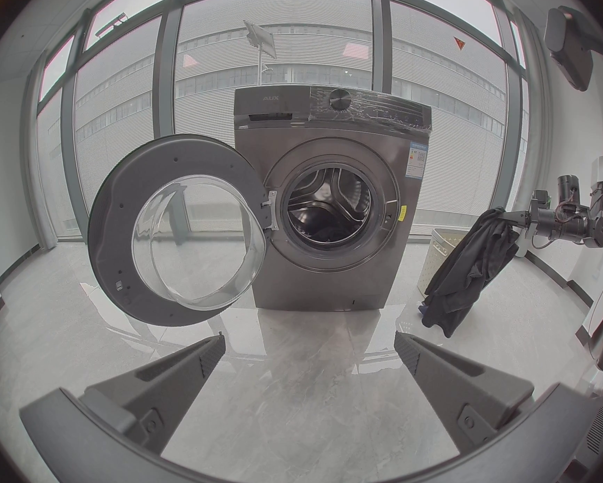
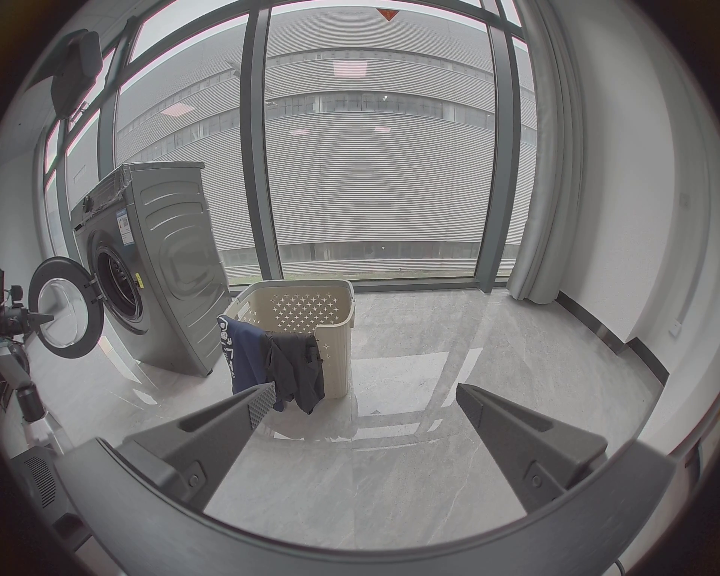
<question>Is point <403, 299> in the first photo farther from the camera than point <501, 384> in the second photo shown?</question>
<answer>yes</answer>
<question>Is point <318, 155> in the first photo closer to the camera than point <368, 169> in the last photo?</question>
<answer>yes</answer>
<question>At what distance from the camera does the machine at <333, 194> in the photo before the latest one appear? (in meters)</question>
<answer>~0.822 m</answer>
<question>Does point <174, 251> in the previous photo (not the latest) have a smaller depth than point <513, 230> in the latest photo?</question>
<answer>yes</answer>
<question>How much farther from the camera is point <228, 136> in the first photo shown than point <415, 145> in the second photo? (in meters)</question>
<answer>0.172 m</answer>
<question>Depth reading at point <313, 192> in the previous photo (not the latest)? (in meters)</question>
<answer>~0.806 m</answer>
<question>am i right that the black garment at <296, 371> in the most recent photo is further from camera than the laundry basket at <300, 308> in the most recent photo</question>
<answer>no</answer>
